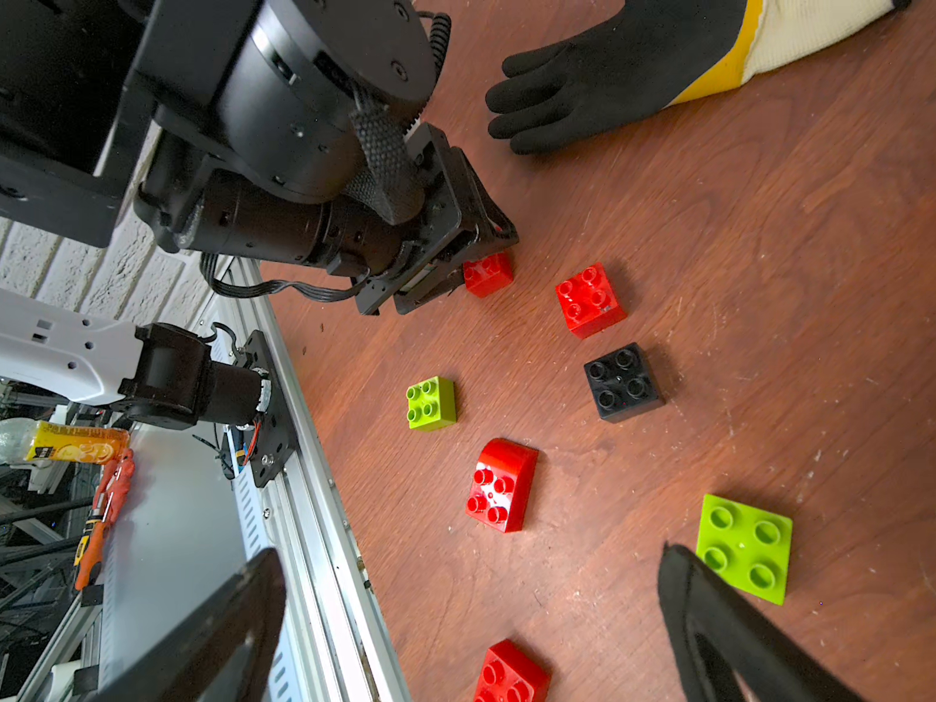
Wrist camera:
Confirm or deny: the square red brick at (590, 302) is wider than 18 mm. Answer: yes
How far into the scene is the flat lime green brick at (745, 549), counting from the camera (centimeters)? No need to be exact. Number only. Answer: 16
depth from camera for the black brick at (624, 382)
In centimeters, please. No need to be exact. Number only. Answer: 21
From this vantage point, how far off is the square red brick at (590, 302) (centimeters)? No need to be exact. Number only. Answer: 24
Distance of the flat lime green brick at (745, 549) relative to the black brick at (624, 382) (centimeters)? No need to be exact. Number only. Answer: 8
